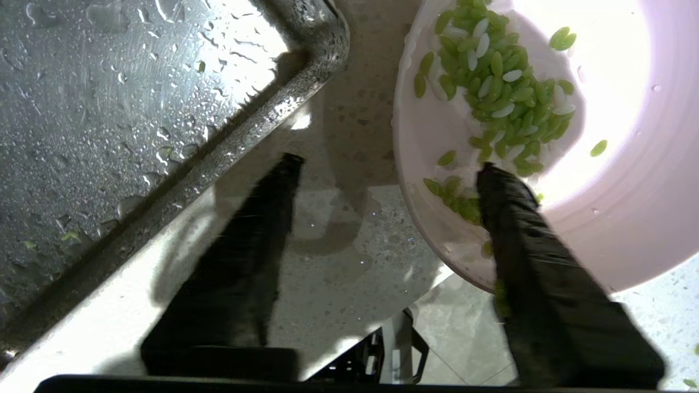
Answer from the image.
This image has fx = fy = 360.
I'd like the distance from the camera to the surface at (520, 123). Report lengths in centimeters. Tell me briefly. Along the camera's viewing axis, the surface at (520, 123) is 14.8 cm out.
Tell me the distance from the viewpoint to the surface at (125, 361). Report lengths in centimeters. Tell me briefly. Along the camera's viewing axis, the surface at (125, 361) is 16.1 cm out.
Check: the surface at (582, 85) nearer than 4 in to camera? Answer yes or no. no
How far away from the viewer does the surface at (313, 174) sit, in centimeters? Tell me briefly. Measured from the camera, the surface at (313, 174) is 14.6 cm away.
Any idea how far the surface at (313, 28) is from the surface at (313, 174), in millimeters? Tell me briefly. The real-world distance between the surface at (313, 28) and the surface at (313, 174) is approximately 55 mm.
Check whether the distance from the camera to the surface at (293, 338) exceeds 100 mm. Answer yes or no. yes
